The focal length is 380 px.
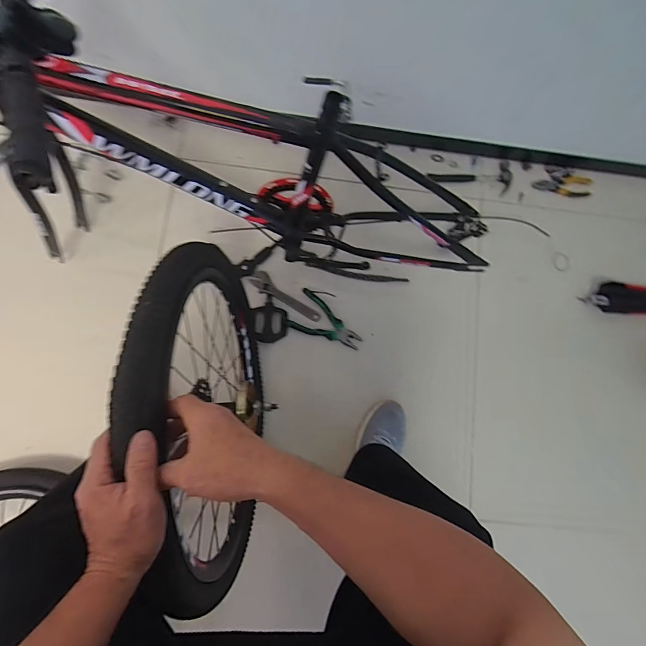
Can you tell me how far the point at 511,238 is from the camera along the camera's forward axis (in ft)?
3.18

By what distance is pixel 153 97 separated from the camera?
0.53 metres

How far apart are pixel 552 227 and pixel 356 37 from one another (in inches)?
24.30

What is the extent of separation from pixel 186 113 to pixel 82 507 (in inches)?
20.11

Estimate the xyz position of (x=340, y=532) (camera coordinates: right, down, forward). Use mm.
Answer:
(14, 175, 315)

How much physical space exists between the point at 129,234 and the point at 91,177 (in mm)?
149

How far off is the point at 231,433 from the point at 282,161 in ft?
2.66

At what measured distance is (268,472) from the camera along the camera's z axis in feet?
1.05

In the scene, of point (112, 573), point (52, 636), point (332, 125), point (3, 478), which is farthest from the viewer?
point (3, 478)

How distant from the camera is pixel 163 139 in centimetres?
91.8

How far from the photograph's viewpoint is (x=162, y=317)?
1.361 feet

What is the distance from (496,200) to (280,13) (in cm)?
65.3

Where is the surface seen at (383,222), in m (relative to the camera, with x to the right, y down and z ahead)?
(0.135, -0.226, 0.846)

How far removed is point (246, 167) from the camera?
0.95 m

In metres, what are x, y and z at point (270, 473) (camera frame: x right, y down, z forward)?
(-0.045, 0.128, 0.319)

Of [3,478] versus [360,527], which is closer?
[360,527]

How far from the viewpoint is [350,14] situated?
768mm

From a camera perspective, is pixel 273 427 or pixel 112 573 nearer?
pixel 112 573

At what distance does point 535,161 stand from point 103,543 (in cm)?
115.7

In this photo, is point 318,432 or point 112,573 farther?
point 318,432

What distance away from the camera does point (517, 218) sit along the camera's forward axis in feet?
3.11

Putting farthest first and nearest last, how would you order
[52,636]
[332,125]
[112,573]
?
[332,125], [112,573], [52,636]

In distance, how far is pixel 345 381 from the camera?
2.872 feet
